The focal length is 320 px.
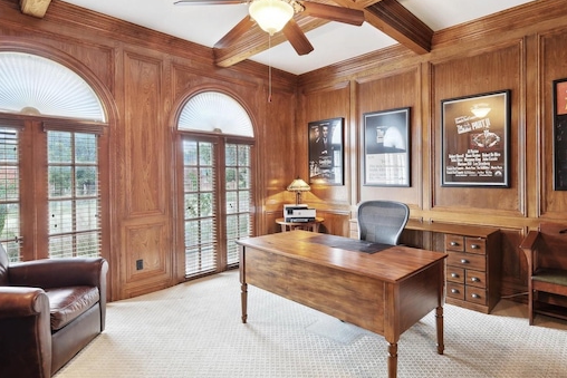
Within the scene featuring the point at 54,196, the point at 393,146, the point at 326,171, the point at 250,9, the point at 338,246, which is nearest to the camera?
the point at 250,9

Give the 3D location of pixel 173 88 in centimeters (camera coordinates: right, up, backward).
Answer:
(-133, 124, -401)

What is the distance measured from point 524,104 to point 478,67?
2.09 feet

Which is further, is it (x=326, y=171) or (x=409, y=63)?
(x=326, y=171)

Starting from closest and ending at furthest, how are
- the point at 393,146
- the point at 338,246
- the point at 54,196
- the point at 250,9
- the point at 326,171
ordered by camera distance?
the point at 250,9
the point at 338,246
the point at 54,196
the point at 393,146
the point at 326,171

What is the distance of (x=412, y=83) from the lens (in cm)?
385

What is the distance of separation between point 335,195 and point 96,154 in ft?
10.1

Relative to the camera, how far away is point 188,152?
165 inches

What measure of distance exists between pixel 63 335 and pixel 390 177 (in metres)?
3.59

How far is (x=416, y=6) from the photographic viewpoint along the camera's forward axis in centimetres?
295

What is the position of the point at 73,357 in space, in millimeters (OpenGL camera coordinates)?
(-1555, -1252, -2570)

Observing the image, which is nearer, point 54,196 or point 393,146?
point 54,196

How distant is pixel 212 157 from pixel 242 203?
2.66 ft

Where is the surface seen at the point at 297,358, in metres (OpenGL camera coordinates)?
(0.11, -1.25, -2.40)

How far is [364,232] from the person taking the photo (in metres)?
3.13

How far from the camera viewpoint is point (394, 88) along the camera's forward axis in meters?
4.05

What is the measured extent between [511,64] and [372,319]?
296 cm

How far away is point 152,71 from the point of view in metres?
3.85

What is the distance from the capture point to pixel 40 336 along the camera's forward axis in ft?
7.23

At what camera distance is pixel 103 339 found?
2.83 m

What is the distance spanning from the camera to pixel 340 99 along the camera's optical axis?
15.4 feet

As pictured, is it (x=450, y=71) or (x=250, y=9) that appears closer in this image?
(x=250, y=9)

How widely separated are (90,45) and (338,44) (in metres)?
2.72
